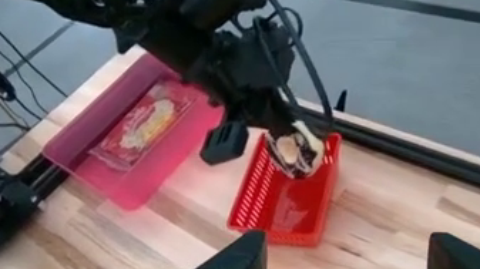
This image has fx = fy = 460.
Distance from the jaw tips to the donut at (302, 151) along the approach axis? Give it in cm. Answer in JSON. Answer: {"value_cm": 43.0}
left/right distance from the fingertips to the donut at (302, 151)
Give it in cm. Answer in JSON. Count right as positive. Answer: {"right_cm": -1.5}
